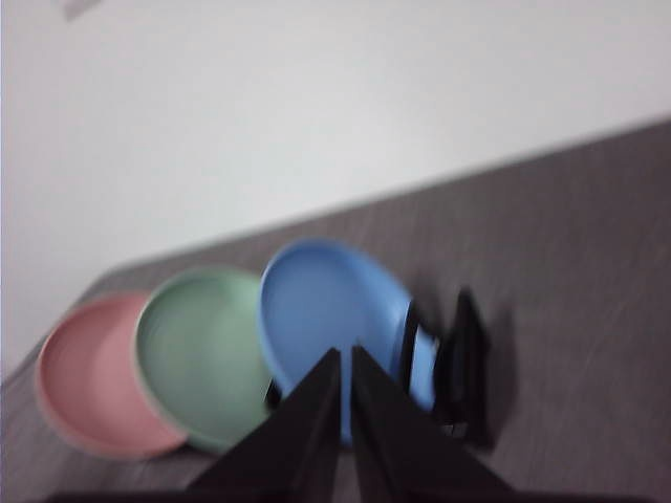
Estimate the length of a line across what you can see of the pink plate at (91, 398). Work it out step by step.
Real size ≈ 18.2 cm
Opposite edges: (82, 306), (121, 457)
Apparent size = √((121 − 82)² + (457 − 306)²) = 156 px
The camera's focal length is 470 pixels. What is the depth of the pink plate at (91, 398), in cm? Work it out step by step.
Depth = focal length × real size / apparent size = 470 × 18.2 / 156 = 54.8 cm
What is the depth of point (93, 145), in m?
0.83
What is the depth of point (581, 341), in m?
0.43
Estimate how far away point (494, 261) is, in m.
0.56
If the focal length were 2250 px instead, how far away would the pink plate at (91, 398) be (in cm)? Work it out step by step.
Depth = focal length × real size / apparent size = 2250 × 18.2 / 156 = 262.5 cm
